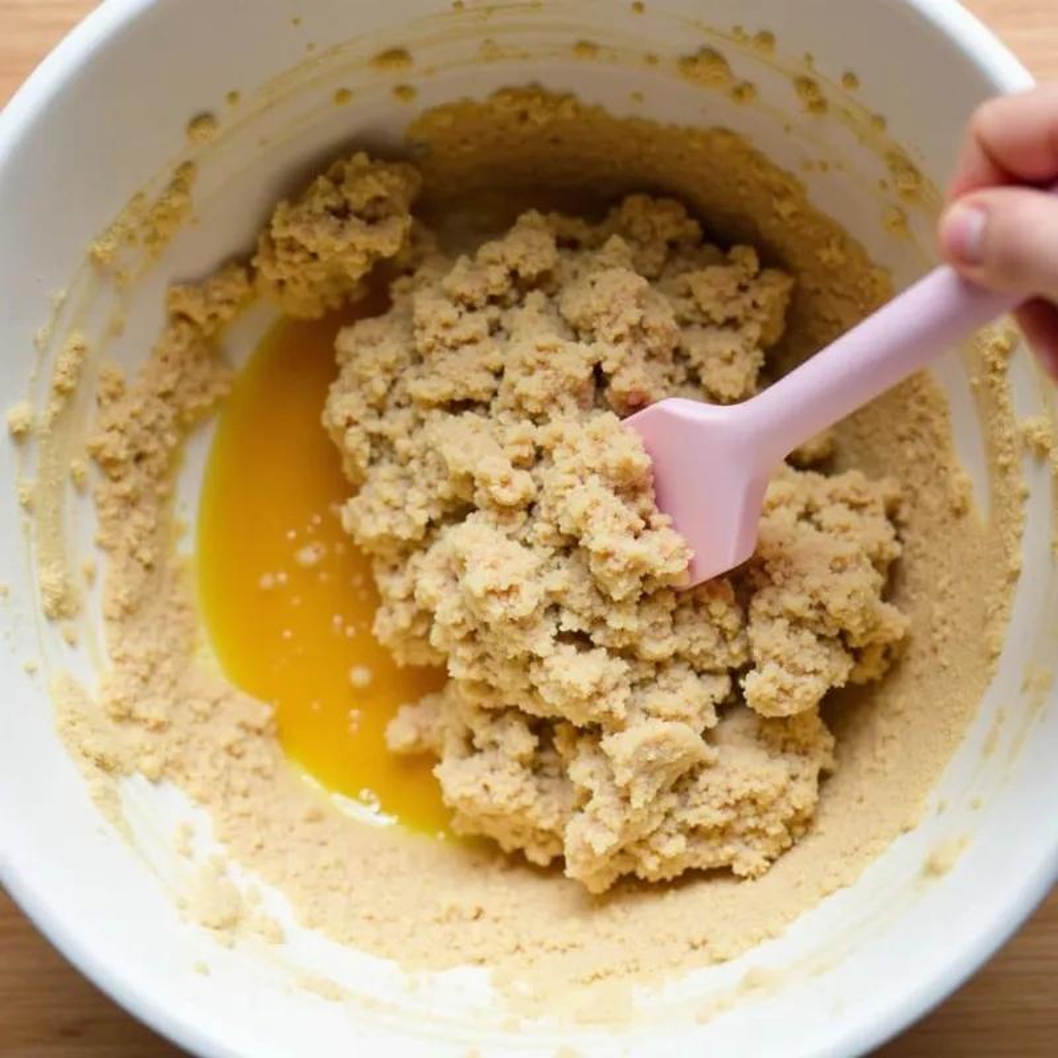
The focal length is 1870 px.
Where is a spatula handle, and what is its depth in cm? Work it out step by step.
Position in the image: (872, 359)
Edge pixels: (755, 435), (1022, 295)
Size in the image = √((1022 - 755)² + (435 - 295)²) = 301 px
Actual size ≈ 5.7 cm
Distance from the camera = focal length · actual size / size in the image = 1870 · 5.7 / 301 = 35.4 cm
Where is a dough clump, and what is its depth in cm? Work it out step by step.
Position in the image: (591, 544)
Edge pixels: (406, 173), (734, 872)
Size in the image = √((734 - 406)² + (872 - 173)²) = 772 px
Actual size ≈ 16.9 cm
Distance from the camera = focal length · actual size / size in the image = 1870 · 16.9 / 772 = 40.9 cm
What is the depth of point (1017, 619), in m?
0.38
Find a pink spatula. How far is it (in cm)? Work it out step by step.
Position in the image: (792, 414)
Edge pixels: (661, 509), (979, 287)
Size in the image = √((979 - 661)² + (509 - 287)²) = 388 px
Actual size ≈ 7.8 cm
Distance from the camera = focal length · actual size / size in the image = 1870 · 7.8 / 388 = 37.6 cm
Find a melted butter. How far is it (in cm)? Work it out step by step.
Position in the image: (304, 585)
Edge pixels: (249, 363), (364, 803)
Size in the image = √((364 - 249)² + (803 - 363)²) = 455 px
Actual size ≈ 11.1 cm
Distance from the camera = focal length · actual size / size in the image = 1870 · 11.1 / 455 = 45.6 cm
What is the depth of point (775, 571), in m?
0.40
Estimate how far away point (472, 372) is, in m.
0.41
